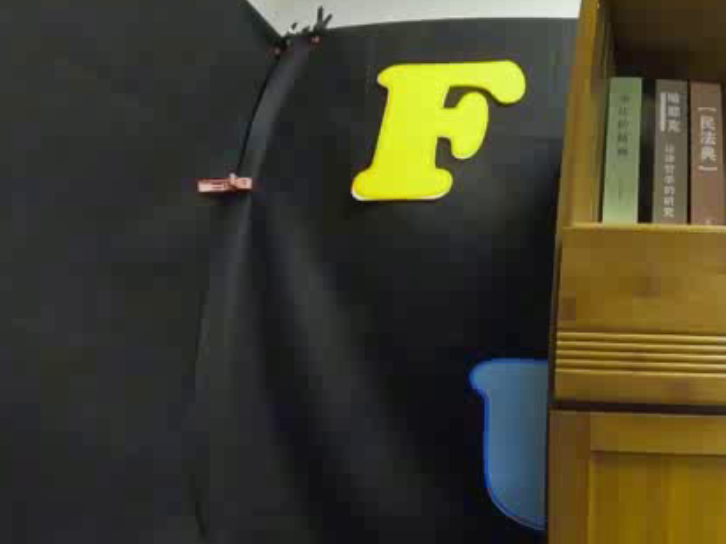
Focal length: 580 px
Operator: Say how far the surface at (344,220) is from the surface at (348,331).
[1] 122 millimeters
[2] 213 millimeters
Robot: [2]
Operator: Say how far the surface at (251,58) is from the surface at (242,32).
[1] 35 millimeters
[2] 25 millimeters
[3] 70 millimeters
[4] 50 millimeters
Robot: [3]
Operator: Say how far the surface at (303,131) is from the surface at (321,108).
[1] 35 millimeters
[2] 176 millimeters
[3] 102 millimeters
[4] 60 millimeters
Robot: [4]
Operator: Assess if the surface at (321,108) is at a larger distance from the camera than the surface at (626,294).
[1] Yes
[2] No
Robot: [1]
